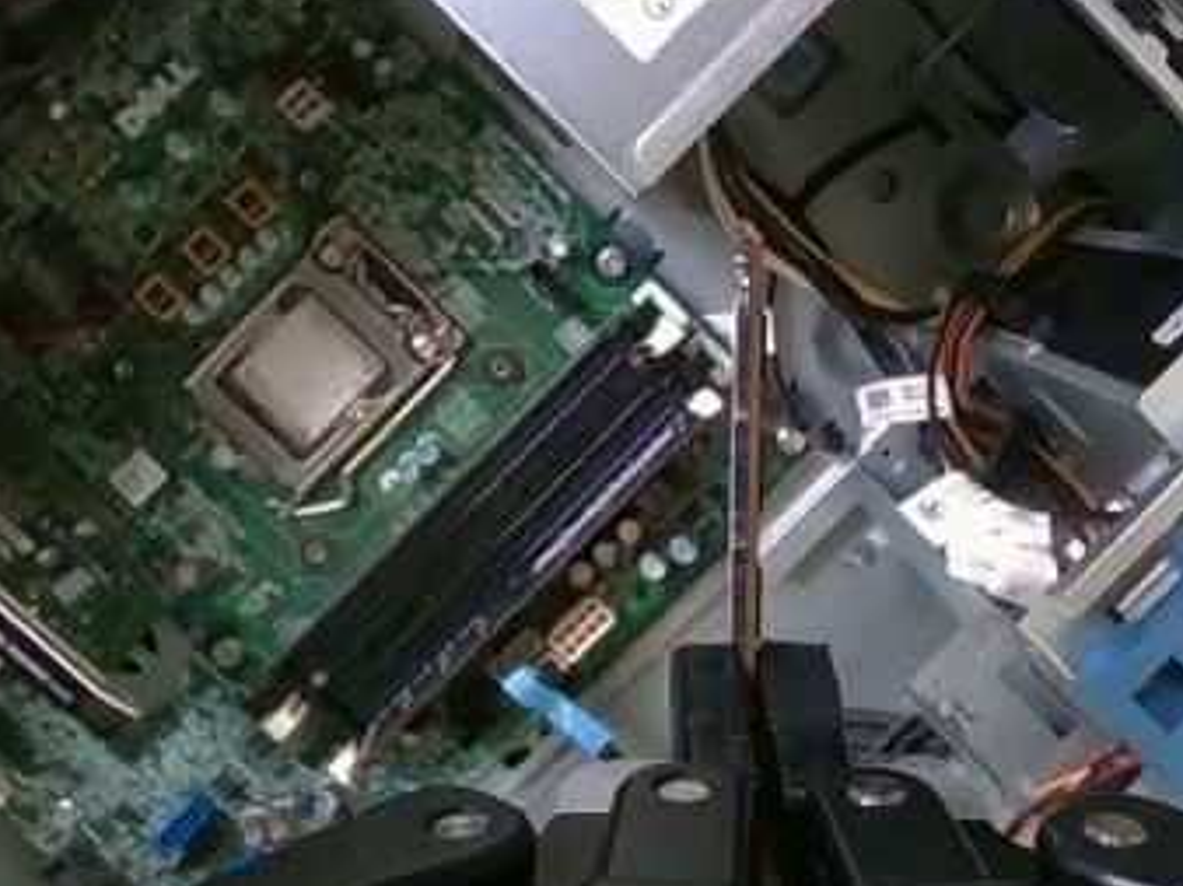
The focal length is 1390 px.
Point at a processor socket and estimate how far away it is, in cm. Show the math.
Position in the image: (344, 348)
Edges: (239, 446), (408, 278)
Size in the image = sqrt((408 - 239)^2 + (446 - 278)^2) = 238 px
True size ≈ 6.7 cm
Distance = focal length * true size / size in the image = 1390 * 6.7 / 238 = 39.1 cm
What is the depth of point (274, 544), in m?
0.40
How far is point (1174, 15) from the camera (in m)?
0.24
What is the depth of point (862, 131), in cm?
40.2
